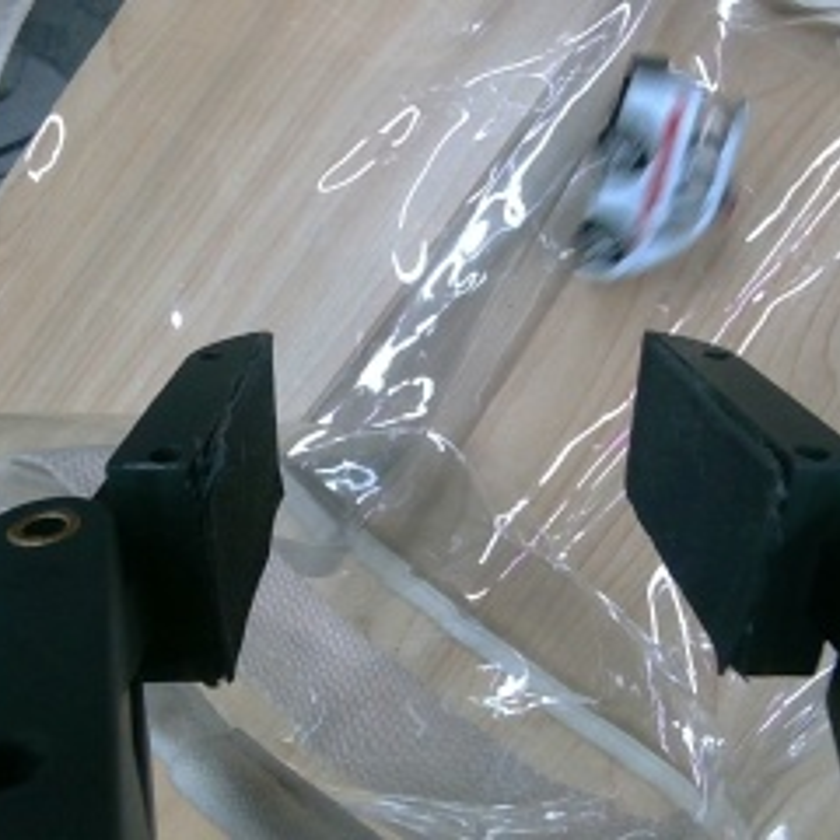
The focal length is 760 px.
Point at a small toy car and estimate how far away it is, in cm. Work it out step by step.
Pixel: (673, 134)
Edges: (640, 272), (688, 79)
Apparent span = √((688 − 640)² + (272 − 79)²) = 199 px
Actual span ≈ 6.2 cm
Depth = focal length × actual span ÷ apparent span = 760 × 6.2 ÷ 199 = 23.7 cm
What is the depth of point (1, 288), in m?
0.330
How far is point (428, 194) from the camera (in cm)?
28.6
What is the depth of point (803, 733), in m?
0.240
